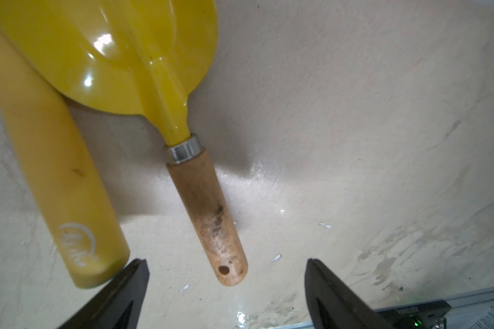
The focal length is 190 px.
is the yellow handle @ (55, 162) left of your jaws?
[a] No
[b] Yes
b
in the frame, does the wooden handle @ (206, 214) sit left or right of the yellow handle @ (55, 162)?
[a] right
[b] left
a
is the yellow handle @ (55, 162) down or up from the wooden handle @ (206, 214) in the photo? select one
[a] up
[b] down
a
